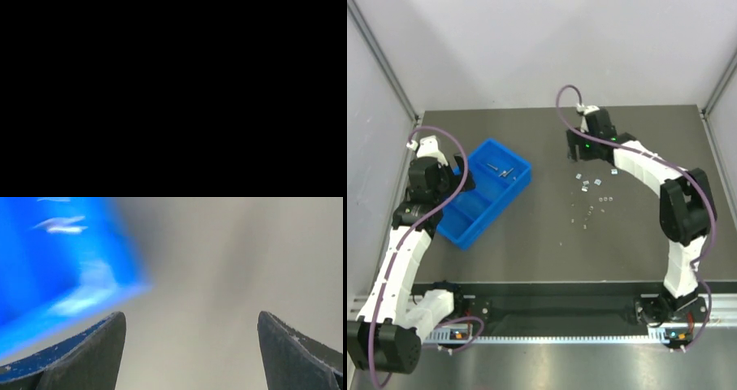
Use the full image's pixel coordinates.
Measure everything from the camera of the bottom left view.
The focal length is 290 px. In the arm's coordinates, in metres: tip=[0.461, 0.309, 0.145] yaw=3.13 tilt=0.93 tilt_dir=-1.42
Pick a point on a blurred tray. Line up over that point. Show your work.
Blurred tray: pixel (31, 226)
Where the gripper would land: (219, 305)
Offset right in the picture ≈ -0.205 m
Offset up in the picture ≈ 0.082 m
Picture right, in the arm's axes = (cos(yaw), sin(yaw)) = (cos(3.13), sin(3.13)) = (-1.000, 0.012)
Picture up, in the arm's axes = (-sin(yaw), cos(yaw)) = (-0.012, -1.000)
Move = offset right × picture right + offset up × picture up = -0.205 × (-1.000, 0.012) + 0.082 × (-0.012, -1.000) = (0.204, -0.084) m
New position = tip + move = (0.461, 0.309) + (0.204, -0.084) = (0.665, 0.225) m
Length of the move = √(0.204² + (-0.084)²) = 0.221 m
Lined up before the move (within 0.02 m)? 0.221 ≥ 0.02, so no
